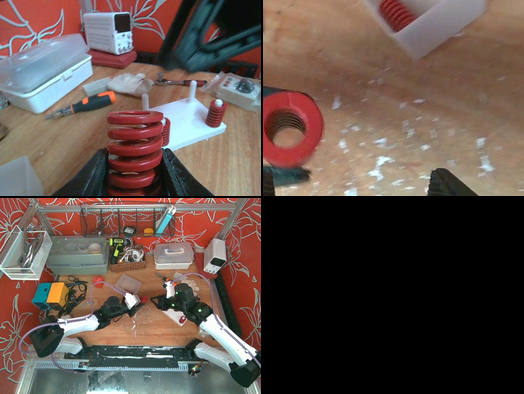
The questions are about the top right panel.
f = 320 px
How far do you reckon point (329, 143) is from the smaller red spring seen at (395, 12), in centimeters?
roughly 16.6 cm
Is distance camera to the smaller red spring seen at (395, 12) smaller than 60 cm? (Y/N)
Y
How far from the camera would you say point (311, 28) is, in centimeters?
roughly 43.9 cm
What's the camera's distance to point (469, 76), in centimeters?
roughly 33.7 cm
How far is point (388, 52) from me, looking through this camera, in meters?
roughly 0.380 m
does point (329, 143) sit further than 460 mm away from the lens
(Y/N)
N
